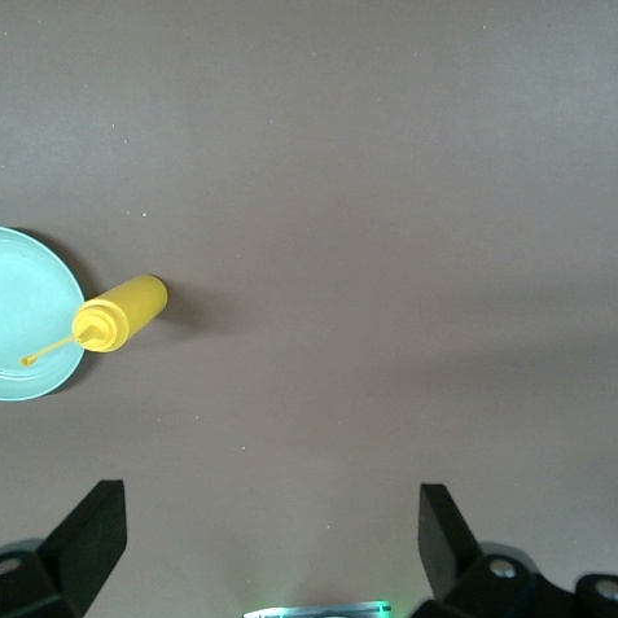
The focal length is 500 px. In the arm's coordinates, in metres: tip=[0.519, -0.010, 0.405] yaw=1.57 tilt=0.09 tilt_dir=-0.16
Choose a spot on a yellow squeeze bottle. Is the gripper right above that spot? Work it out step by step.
Yellow squeeze bottle: at (113, 316)
Where the gripper would land: (302, 291)
Error right in the picture ≈ -0.156 m
Error up in the picture ≈ 0.006 m (measured parallel to the ground, though from here the point appears below the landing spot)
Picture right, in the arm's axes = (cos(yaw), sin(yaw)) = (cos(1.57), sin(1.57)) = (0.001, 1.000)
Picture up, in the arm's axes = (-sin(yaw), cos(yaw)) = (-1.000, 0.001)
Move = error right * picture right + error up * picture up = -0.156 * (0.001, 1.000) + 0.006 * (-1.000, 0.001) = (-0.006, -0.156) m
Goal = tip + move = (0.519, -0.010) + (-0.006, -0.156) = (0.513, -0.166) m
Distance to move = sqrt((-0.006)^2 + (-0.156)^2) = 0.156 m
Lined up (within 0.02 m)? 0.156 >= 0.02, so no
